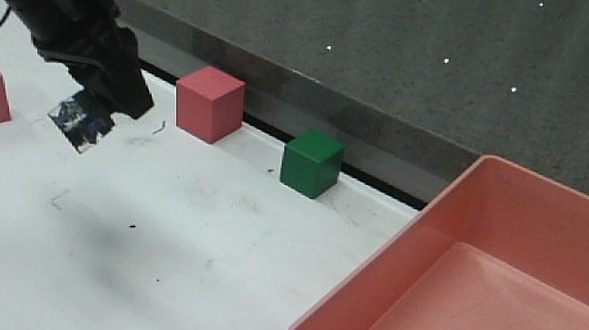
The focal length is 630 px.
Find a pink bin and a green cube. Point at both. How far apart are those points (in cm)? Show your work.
Pink bin: pixel (489, 302), depth ~ 58.7 cm
Green cube: pixel (313, 156), depth ~ 67.2 cm
Gap across the image ~ 20.9 cm
Depth gap = 67.2 - 58.7 = 8.5 cm
Distance = sqrt(gap across the image**2 + depth gap**2) = sqrt(20.9**2 + 8.5**2) = 22.6 cm
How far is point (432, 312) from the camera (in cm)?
57.4
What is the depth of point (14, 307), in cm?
56.0
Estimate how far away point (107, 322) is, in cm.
55.5
